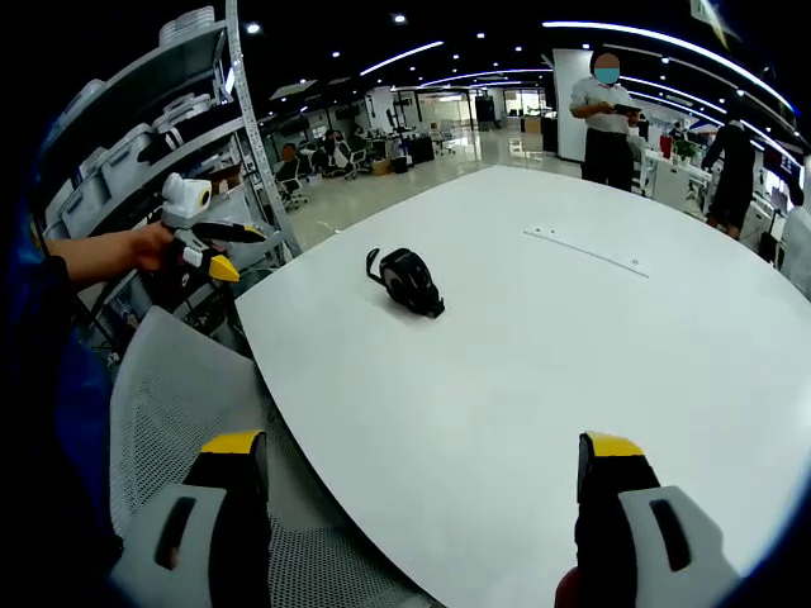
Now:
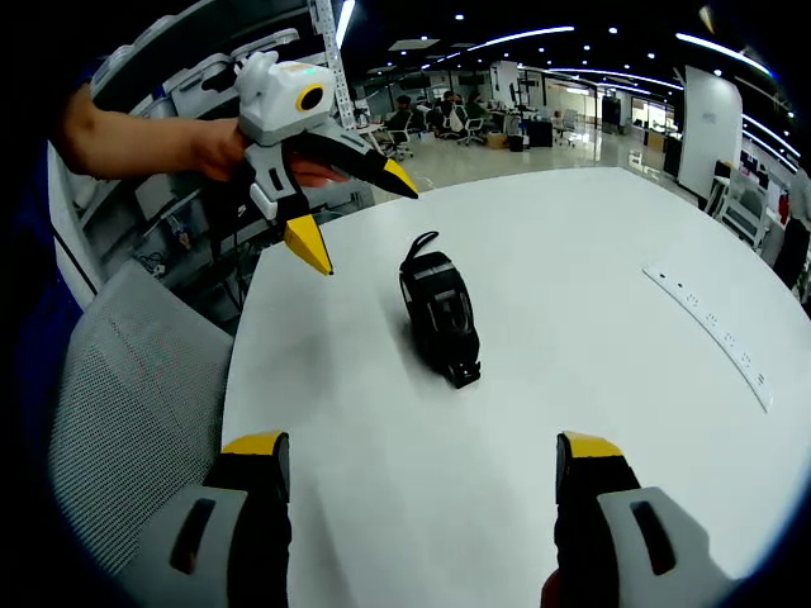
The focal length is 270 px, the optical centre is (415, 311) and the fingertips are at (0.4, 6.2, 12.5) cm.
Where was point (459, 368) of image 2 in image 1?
[432, 306]
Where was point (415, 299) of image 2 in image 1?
[399, 274]
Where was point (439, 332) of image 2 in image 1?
[418, 288]
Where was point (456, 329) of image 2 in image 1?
[424, 285]
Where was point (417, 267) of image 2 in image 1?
[395, 257]
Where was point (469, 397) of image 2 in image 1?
[443, 320]
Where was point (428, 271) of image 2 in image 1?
[401, 257]
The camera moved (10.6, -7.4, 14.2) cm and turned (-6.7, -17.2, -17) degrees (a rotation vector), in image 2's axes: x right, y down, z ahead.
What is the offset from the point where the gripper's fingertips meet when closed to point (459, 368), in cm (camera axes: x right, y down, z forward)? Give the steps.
Match in image 1: (432, 306)
Lens distortion: small
Without the rotation = (432, 306) rotated by (6.7, 17.2, 17) degrees = (523, 291)
Shift in y = 291 - 368 = -77 px
Pixels from centre = 291 - 311 = -20 px
Depth = (focal length × move down - pixels from centre × move ahead) / shift = (270 × (-7.4) - (-20) × 14.2) / (-77) = (-1998 - (-284)) / (-77) = -1714 / (-77) = 22.3 cm
Right of the camera ≈ 3.7 cm
Down from the camera ≈ 4.9 cm
Offset = (right, down, depth) - fingertips = (3.7, 4.9, 22.3) - (0.4, 6.2, 12.5) = (3.3, -1.3, 9.8) cm
Would closing now pinch that exact spot? no
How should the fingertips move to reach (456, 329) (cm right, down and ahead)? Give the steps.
Match in image 1: (424, 285)
Lens distortion: small
Without the rotation = (424, 285) rotated by (6.7, 17.2, 17) degrees = (521, 267)
Shift in x = 521 - 456 = 65 px
Pixels from centre = 521 - 415 = 106 px
Depth = (focal length × move right - pixels from centre × move ahead) / shift = (270 × 10.6 - 106 × 14.2) / 65 = (2862 - 1505.2) / 65 = 1356.8 / 65 = 20.9 cm
Right of the camera = (x - centre x) × depth / focal length = (456 - 415) × 20.9 / 270 = 3.2 cm
Down from the camera = (y - centre y) × depth / focal length = (329 - 311) × 20.9 / 270 = 1.4 cm
Offset = (right, down, depth) - fingertips = (3.2, 1.4, 20.9) - (0.4, 6.2, 12.5) = (2.8, -4.8, 8.4) cm
Would closing now pinch that exact spot? no
